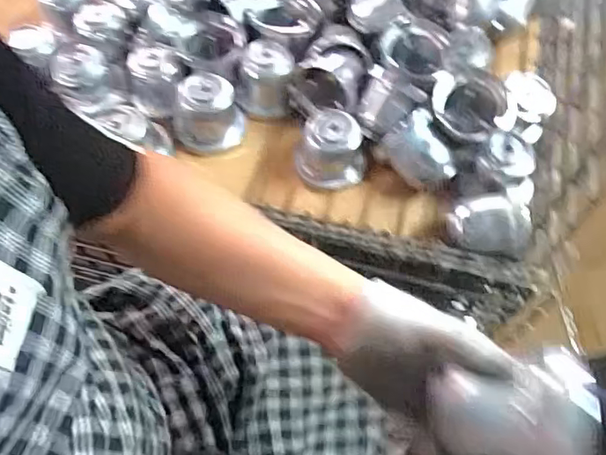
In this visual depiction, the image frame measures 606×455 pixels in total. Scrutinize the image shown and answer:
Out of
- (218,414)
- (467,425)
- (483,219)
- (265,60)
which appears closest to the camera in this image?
(467,425)

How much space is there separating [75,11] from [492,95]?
0.594 metres

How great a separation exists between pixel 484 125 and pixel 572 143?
4.65 inches

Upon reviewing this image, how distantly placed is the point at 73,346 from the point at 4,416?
0.054 m

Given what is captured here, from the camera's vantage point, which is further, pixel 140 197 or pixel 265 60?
pixel 265 60

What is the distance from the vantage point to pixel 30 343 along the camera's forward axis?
0.889 feet

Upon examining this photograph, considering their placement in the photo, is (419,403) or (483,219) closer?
(419,403)

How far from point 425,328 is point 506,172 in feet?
1.147

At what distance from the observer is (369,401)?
58.1cm

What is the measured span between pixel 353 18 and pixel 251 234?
18.79 inches

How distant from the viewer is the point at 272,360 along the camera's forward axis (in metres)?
0.539

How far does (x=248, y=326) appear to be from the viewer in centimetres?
55.1

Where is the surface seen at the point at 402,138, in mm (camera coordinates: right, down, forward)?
(122, -109, 670)

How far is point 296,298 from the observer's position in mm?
401

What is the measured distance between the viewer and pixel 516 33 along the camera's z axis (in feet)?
2.654

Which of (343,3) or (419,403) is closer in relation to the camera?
(419,403)

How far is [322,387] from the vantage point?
56.0 centimetres

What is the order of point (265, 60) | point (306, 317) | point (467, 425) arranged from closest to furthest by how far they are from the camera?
point (467, 425) → point (306, 317) → point (265, 60)

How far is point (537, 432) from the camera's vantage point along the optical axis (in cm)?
31.5

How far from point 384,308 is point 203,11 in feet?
1.859

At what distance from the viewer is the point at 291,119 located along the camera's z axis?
761 millimetres

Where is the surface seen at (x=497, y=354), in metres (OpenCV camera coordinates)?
(0.119, 0.078, 0.335)

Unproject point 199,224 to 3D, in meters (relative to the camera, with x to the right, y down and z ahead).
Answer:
(-0.079, -0.002, 0.414)
